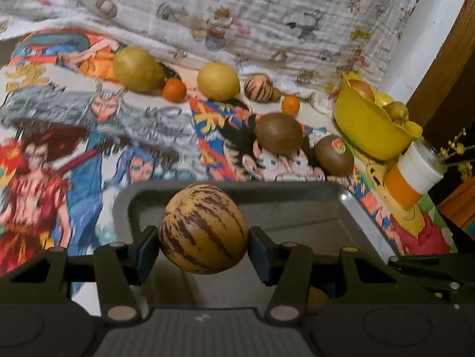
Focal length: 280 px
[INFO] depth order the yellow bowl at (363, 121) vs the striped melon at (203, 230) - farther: yellow bowl
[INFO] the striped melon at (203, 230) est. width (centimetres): 4.5
